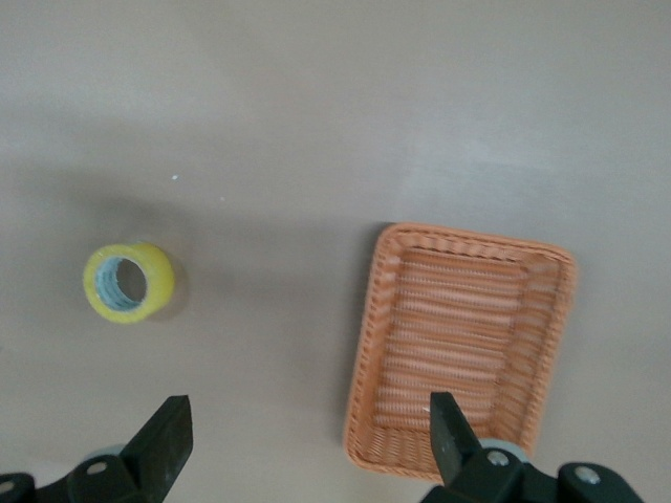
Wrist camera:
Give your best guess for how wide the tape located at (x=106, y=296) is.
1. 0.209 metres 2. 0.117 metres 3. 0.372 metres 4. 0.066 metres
2. 0.117 metres
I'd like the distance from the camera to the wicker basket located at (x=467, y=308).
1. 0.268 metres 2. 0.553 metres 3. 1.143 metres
2. 0.553 metres
